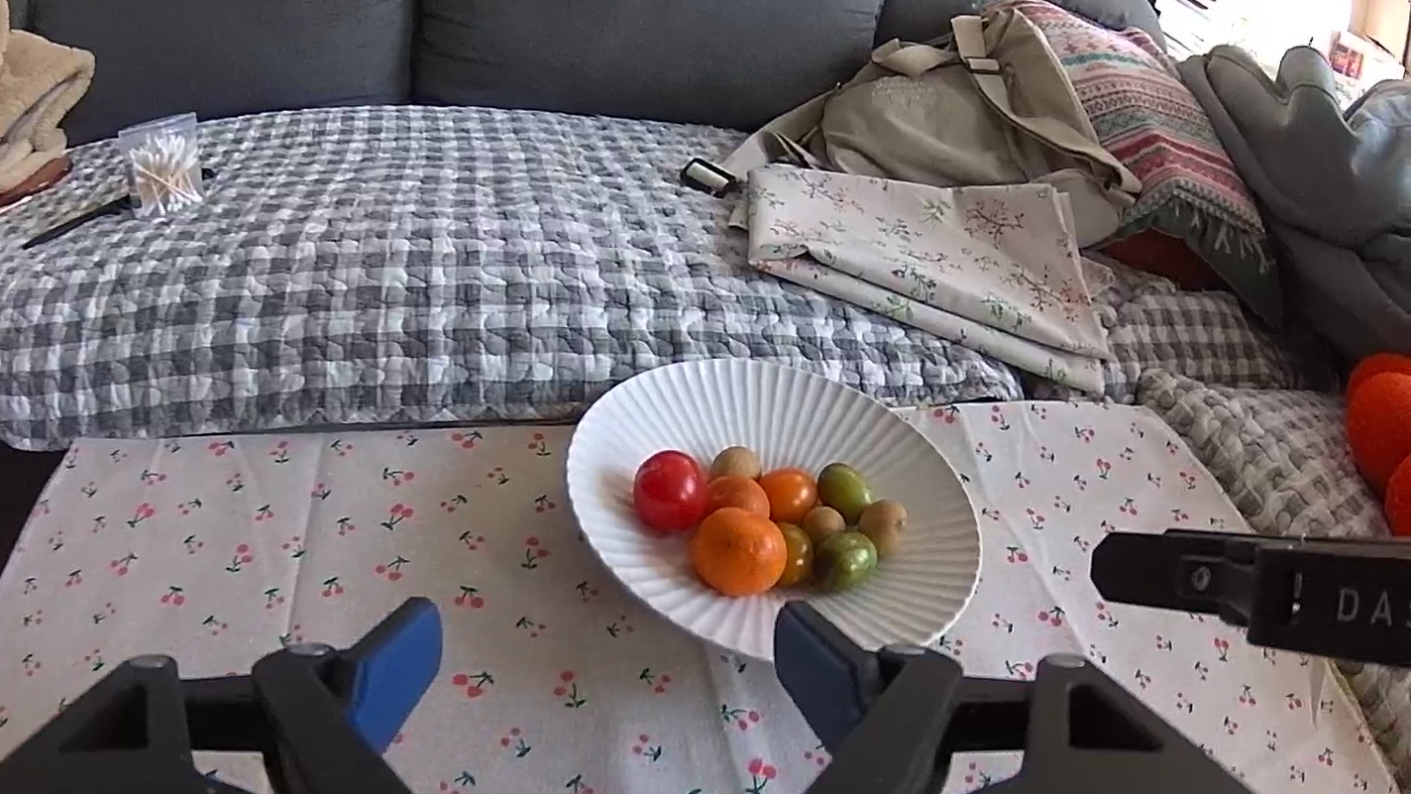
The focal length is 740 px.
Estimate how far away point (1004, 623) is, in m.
0.348
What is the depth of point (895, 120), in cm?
69.2
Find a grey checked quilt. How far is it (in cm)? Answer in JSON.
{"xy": [406, 266], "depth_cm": 45.8}
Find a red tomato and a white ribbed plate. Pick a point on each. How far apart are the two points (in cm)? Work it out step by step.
Red tomato: pixel (670, 481), depth ≈ 34.4 cm
White ribbed plate: pixel (797, 418), depth ≈ 42.7 cm
Gap in the image plane ≈ 8.8 cm
Depth gap = 42.7 - 34.4 = 8.3 cm
Straight-line distance = sqrt(gap in the image plane^2 + depth gap^2) = sqrt(8.8^2 + 8.3^2) = 12.1 cm
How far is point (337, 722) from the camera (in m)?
0.078
